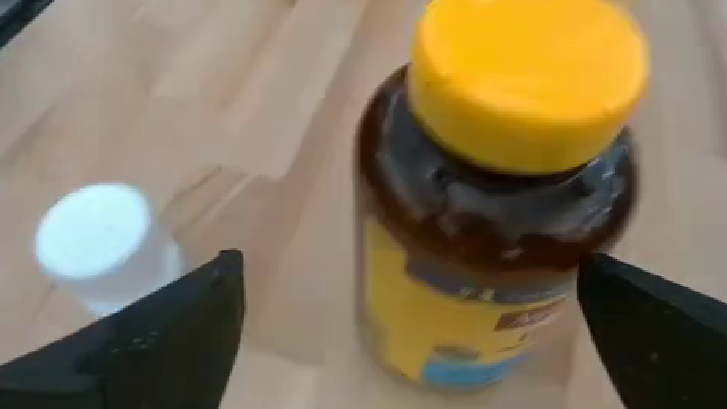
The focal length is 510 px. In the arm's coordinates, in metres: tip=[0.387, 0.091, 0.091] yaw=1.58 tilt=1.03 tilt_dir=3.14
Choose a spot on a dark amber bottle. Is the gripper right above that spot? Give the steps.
Dark amber bottle: at (495, 179)
Going straight down, the gripper lands at: (394, 403)
Gap right in the image ~ 0.015 m
Gap up in the image ~ 0.014 m
Image right, in the arm's axes = (cos(yaw), sin(yaw)) = (cos(1.58), sin(1.58)) = (-0.009, 1.000)
Image up, in the arm's axes = (-sin(yaw), cos(yaw)) = (-1.000, -0.009)
Move = gap right * image right + gap up * image up = 0.015 * (-0.009, 1.000) + 0.014 * (-1.000, -0.009) = (-0.014, 0.015) m
Goal = tip + move = (0.387, 0.091) + (-0.014, 0.015) = (0.373, 0.106) m
Distance to move = sqrt((-0.014)**2 + 0.015**2) = 0.021 m
Lined up (within 0.02 m)? 0.021 >= 0.02, so no
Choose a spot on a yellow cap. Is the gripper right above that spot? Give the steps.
Yellow cap: at (530, 52)
Going straight down, the gripper lands at: (394, 403)
Gap right in the image ~ 0.019 m
Gap up in the image ~ 0.028 m
Image right, in the arm's axes = (cos(yaw), sin(yaw)) = (cos(1.58), sin(1.58)) = (-0.009, 1.000)
Image up, in the arm's axes = (-sin(yaw), cos(yaw)) = (-1.000, -0.009)
Move = gap right * image right + gap up * image up = 0.019 * (-0.009, 1.000) + 0.028 * (-1.000, -0.009) = (-0.028, 0.019) m
Goal = tip + move = (0.387, 0.091) + (-0.028, 0.019) = (0.359, 0.110) m
Distance to move = sqrt((-0.028)**2 + 0.019**2) = 0.034 m
Lined up (within 0.02 m)? 0.034 >= 0.02, so no
